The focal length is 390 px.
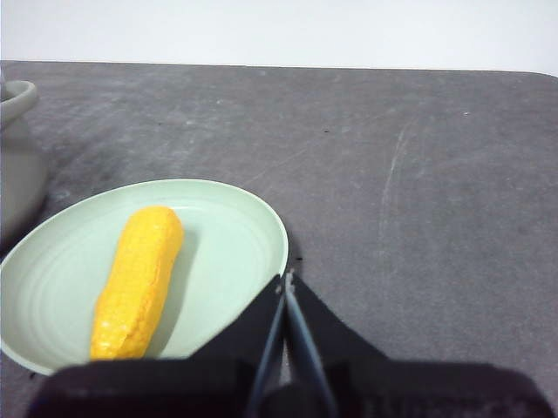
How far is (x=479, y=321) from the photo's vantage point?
0.844ft

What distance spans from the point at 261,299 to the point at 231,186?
24.8 centimetres

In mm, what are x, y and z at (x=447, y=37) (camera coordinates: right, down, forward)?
(277, -293, 679)

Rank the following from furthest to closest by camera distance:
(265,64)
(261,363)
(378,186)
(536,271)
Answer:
(265,64)
(378,186)
(536,271)
(261,363)

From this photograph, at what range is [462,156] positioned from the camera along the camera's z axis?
439mm

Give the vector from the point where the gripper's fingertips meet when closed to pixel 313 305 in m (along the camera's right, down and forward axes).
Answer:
(0.007, 0.000, -0.028)

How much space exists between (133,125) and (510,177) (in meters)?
0.456

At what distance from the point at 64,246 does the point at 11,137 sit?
0.090m

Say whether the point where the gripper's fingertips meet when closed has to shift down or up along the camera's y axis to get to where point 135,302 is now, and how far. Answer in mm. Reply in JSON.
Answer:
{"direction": "down", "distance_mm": 30}

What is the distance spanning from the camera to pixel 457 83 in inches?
25.40

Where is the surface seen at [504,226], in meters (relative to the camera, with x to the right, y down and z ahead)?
(0.185, 0.016, 0.336)

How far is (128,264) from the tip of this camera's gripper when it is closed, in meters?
0.158

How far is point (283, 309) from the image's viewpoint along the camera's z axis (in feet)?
0.363

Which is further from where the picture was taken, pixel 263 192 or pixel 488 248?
pixel 263 192

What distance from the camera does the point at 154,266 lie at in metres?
0.258

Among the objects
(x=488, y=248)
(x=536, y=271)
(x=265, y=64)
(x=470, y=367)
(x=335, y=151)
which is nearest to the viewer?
(x=470, y=367)

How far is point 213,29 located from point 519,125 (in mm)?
536

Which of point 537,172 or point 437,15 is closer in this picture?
point 537,172

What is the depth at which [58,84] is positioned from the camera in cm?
67.8

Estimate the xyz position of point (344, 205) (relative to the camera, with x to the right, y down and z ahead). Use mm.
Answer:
(55, -3, 368)

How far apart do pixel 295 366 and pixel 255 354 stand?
30mm

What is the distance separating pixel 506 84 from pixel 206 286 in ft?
1.968

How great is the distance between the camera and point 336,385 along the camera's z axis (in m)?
0.067

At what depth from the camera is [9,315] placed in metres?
0.246

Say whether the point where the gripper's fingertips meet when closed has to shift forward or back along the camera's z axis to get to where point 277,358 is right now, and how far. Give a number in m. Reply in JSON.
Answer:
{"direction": "back", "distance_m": 0.025}

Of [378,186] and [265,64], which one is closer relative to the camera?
[378,186]

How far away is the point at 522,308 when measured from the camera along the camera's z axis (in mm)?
265
